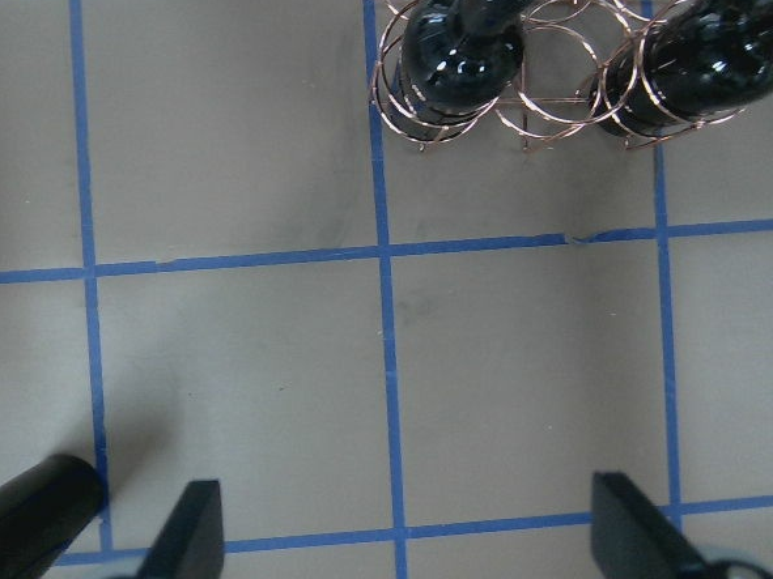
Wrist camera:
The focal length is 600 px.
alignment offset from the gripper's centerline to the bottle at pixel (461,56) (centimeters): right by 4.3, then up by 15.5
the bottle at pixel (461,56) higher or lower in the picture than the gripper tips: higher
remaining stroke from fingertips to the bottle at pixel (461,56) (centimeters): 18.1
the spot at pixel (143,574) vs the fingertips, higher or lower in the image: lower
